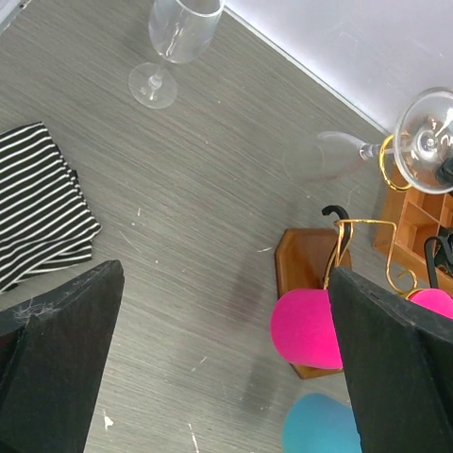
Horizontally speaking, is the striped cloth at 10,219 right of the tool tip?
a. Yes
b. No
b
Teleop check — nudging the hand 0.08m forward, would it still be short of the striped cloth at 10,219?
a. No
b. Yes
b
